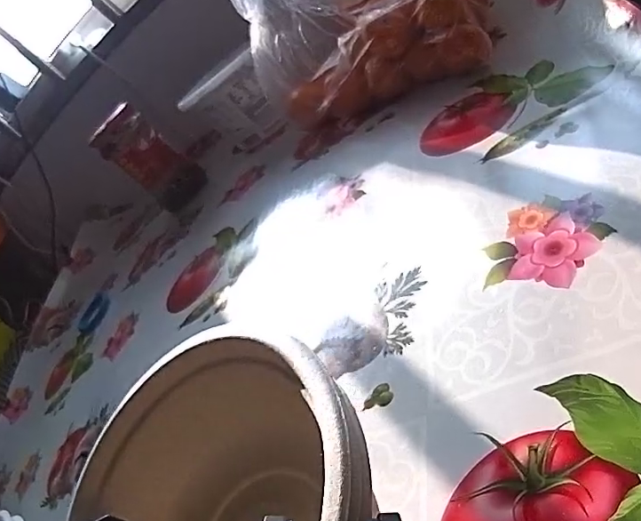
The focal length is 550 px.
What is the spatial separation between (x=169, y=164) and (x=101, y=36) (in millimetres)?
260

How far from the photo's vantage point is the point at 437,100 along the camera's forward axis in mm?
377

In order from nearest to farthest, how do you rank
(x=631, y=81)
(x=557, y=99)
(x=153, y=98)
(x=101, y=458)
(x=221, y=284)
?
1. (x=101, y=458)
2. (x=631, y=81)
3. (x=557, y=99)
4. (x=221, y=284)
5. (x=153, y=98)

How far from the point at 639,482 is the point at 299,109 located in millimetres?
414

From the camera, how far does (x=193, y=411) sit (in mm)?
195

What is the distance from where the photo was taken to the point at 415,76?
1.319ft

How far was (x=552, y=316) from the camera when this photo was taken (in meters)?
0.19

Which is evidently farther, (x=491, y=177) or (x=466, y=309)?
(x=491, y=177)

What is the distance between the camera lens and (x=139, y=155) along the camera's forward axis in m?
0.59

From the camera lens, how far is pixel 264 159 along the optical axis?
53.6cm

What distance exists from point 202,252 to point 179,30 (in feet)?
1.20

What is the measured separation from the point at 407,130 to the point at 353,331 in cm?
17.6

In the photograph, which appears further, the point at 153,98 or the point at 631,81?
the point at 153,98

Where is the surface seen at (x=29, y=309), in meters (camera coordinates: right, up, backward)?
(-0.511, -0.064, -0.866)

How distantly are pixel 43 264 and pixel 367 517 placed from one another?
95.4cm

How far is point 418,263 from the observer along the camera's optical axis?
0.26 meters

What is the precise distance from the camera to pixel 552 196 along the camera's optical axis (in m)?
0.23

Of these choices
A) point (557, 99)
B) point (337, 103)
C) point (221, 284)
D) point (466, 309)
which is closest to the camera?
point (466, 309)

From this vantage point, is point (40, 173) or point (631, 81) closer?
point (631, 81)

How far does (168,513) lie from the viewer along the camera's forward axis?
7.42 inches

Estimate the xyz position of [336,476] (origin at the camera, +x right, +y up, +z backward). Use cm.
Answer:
(0.4, -4.8, -11.6)

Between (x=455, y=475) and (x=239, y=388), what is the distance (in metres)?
0.08

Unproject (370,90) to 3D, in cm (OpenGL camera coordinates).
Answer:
(3.9, 13.8, -42.5)
